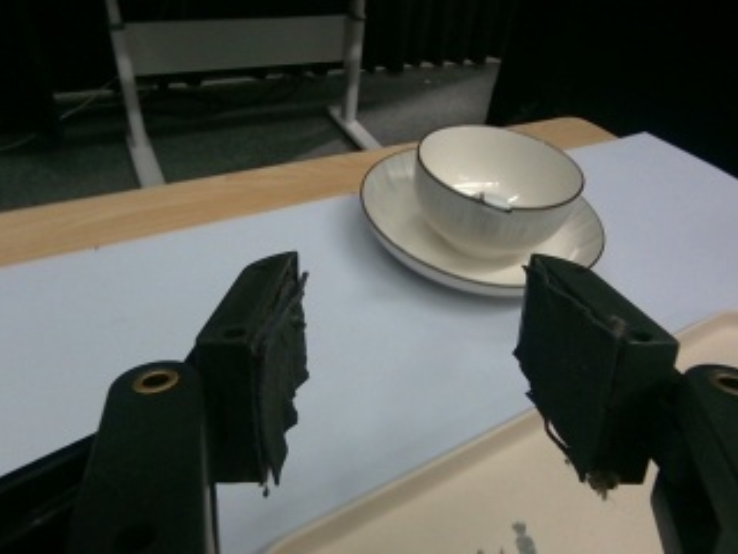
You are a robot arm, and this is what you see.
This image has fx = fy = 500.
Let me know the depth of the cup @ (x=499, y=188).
1.3 feet
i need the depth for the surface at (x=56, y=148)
5.3 feet
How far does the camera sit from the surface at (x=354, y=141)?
6.1 feet
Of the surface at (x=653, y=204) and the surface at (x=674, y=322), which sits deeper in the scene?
the surface at (x=653, y=204)
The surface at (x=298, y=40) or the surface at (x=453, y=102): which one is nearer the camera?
the surface at (x=298, y=40)
